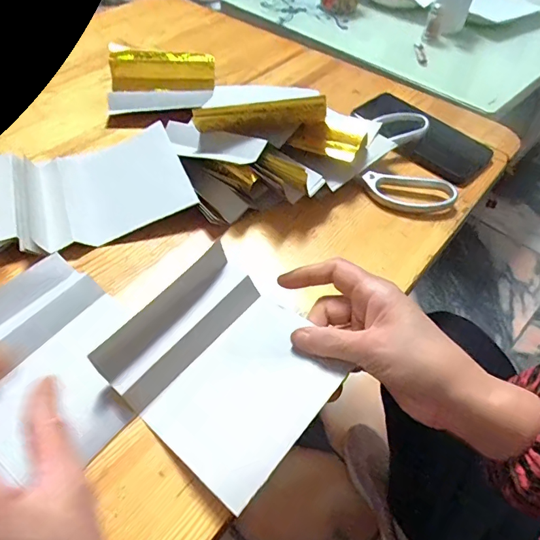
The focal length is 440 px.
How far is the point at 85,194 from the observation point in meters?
0.441

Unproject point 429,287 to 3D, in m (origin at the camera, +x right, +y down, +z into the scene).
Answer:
(0.407, 0.044, 1.119)

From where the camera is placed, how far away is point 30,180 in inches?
17.48

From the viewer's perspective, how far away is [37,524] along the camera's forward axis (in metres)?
0.177

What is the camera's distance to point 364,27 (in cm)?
112.7

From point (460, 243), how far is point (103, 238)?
1078 mm

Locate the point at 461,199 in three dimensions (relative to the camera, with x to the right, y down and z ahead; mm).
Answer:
(209, -77, 478)

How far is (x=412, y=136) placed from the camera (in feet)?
1.669

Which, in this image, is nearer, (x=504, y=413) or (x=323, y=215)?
(x=504, y=413)

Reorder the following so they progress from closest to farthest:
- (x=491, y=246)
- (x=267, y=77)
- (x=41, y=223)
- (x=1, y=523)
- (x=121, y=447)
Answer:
(x=1, y=523) → (x=121, y=447) → (x=41, y=223) → (x=267, y=77) → (x=491, y=246)

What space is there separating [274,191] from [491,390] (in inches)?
10.05

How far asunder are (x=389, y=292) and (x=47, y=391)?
8.71 inches

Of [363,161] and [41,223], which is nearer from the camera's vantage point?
[41,223]

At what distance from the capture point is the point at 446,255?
47.04 inches

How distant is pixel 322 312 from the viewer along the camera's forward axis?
340mm

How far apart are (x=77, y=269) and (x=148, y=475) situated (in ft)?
0.639

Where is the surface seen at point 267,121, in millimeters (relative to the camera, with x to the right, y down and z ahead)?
(-2, -150, 442)

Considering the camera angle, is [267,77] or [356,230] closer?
[356,230]

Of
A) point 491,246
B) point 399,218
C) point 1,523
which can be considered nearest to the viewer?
point 1,523

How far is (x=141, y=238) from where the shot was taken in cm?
42.3

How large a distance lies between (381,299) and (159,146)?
30.1 cm

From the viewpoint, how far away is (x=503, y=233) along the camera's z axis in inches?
51.25

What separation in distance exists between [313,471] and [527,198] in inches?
45.12
